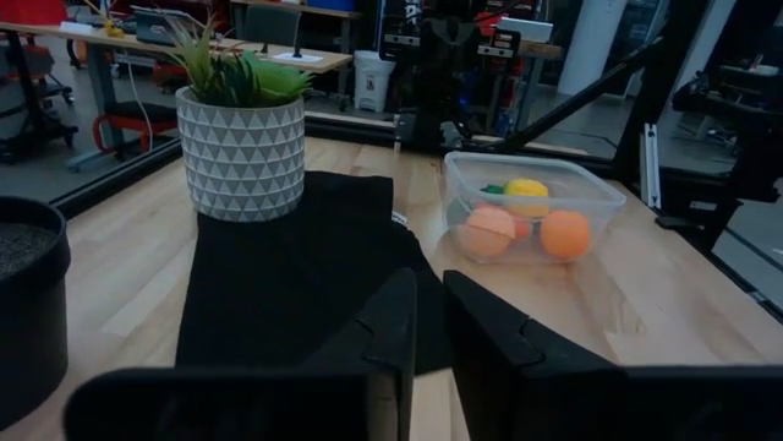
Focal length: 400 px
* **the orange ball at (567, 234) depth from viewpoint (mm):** 413
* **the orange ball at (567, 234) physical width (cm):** 5.4
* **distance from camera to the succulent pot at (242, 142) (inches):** 15.8
